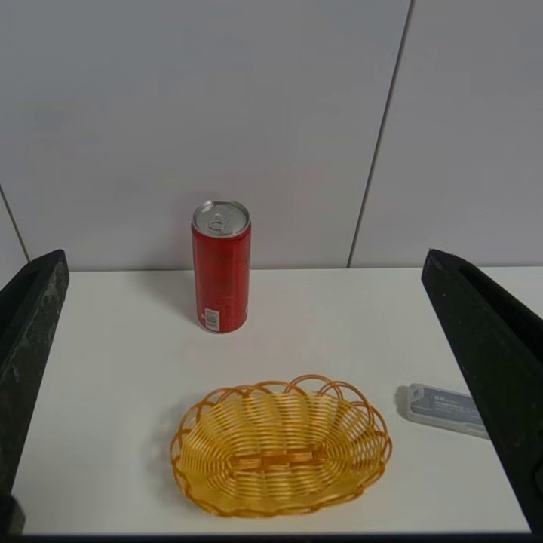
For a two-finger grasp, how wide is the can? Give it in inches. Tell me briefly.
Looks like 2.1 in.
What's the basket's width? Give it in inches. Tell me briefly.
I'd say 7.1 in.
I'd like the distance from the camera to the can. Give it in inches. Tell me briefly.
Roughly 17.8 in from the viewpoint.
